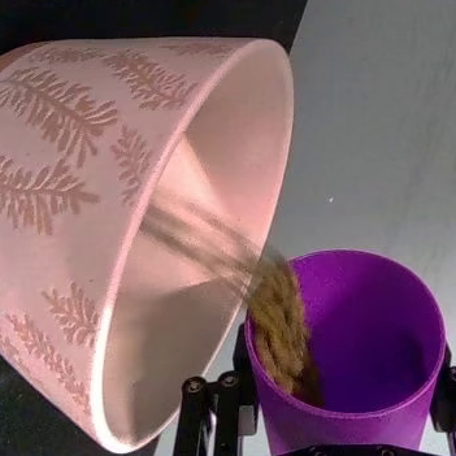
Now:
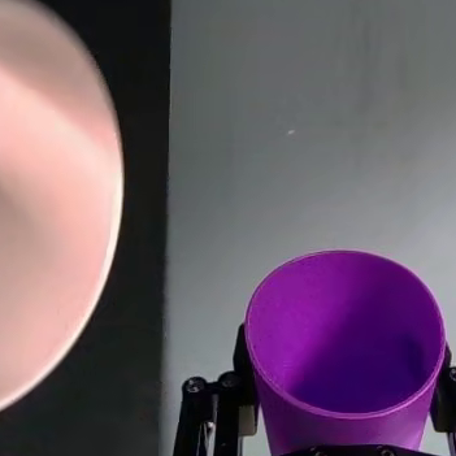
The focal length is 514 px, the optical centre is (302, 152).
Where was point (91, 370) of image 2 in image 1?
hidden
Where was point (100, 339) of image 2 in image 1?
hidden
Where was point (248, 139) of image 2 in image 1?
[286, 194]
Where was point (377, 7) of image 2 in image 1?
[445, 110]
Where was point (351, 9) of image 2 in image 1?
[420, 105]
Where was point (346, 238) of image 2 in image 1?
hidden
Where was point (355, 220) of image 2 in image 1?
hidden
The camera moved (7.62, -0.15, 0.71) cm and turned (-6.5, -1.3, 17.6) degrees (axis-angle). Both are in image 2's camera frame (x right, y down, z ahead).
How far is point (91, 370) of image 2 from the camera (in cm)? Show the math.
Same point in image 1: hidden, so can't triangulate
Depth by eye: about 34.4 cm
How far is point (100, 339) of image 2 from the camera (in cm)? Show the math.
Same point in image 1: hidden, so can't triangulate
Depth by eye: about 35.1 cm
